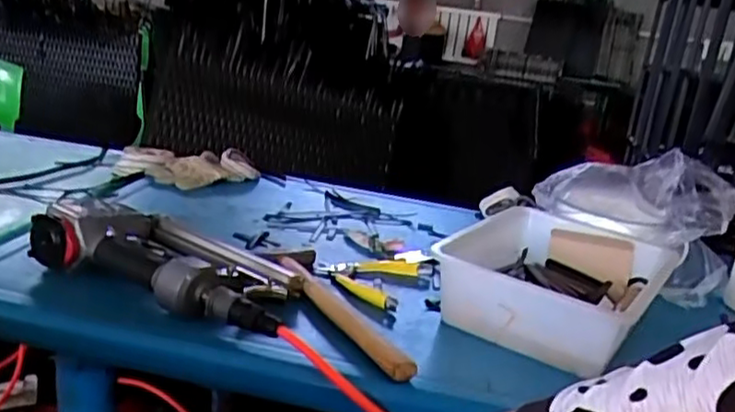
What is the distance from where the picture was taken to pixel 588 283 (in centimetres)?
80.8

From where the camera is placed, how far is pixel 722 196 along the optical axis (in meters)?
0.871

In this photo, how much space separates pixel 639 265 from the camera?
0.812 m

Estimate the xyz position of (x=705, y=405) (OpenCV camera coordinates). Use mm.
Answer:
(109, 64, 216)

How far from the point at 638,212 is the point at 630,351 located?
0.630 feet

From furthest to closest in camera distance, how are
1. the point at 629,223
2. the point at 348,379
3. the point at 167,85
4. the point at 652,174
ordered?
1. the point at 167,85
2. the point at 652,174
3. the point at 629,223
4. the point at 348,379

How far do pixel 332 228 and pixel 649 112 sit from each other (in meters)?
1.344

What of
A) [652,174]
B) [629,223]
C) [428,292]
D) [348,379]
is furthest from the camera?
[652,174]

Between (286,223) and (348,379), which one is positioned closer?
(348,379)

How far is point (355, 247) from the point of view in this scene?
896 millimetres

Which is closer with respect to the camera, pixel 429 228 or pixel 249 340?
pixel 249 340

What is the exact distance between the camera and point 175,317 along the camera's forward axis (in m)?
0.622

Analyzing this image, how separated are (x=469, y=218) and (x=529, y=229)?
264mm

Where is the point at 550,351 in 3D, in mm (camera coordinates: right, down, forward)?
(174, 139, 641)

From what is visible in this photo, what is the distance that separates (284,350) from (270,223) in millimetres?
381

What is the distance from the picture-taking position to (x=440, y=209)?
1158mm

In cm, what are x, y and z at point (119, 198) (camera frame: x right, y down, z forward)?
(-35.0, -1.1, 94.7)

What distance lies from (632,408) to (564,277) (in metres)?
0.614

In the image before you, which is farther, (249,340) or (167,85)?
(167,85)

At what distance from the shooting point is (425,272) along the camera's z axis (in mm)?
814

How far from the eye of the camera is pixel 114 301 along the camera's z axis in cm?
65.8

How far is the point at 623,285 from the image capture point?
2.658 ft

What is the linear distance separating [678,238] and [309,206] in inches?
20.35
